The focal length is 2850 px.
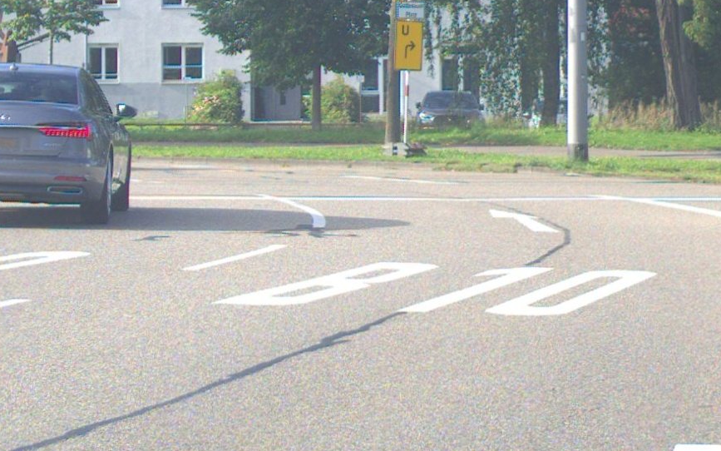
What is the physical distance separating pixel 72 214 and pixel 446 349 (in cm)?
993

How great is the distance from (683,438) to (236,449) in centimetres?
190

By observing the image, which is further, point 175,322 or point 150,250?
point 150,250

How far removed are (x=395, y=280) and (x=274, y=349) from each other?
4.71 meters

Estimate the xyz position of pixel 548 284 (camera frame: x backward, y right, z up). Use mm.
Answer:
(-19510, 1280, -400)

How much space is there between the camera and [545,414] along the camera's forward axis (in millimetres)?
12332

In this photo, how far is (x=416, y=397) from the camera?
1293 cm

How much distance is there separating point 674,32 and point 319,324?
56206 mm

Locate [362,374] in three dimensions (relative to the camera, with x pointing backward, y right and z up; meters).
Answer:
(-13.92, 0.01, -0.72)

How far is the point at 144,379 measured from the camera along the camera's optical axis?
1356cm

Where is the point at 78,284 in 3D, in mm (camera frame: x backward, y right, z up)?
(-18841, -1866, -385)

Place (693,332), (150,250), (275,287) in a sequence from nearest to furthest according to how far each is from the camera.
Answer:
(693,332)
(275,287)
(150,250)

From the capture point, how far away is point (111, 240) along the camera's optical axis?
23905mm

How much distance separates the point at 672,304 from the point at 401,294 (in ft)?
5.91

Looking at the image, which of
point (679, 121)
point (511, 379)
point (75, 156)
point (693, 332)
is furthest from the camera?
point (679, 121)

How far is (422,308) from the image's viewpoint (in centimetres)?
1749

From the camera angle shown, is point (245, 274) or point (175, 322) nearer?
point (175, 322)

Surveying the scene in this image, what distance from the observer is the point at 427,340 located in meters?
15.5

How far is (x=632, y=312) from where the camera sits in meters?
17.4

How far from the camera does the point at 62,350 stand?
14673mm

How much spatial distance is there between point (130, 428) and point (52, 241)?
11744mm

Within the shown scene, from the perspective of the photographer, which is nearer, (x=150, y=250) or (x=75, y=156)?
(x=150, y=250)

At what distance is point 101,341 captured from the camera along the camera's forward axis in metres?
15.2
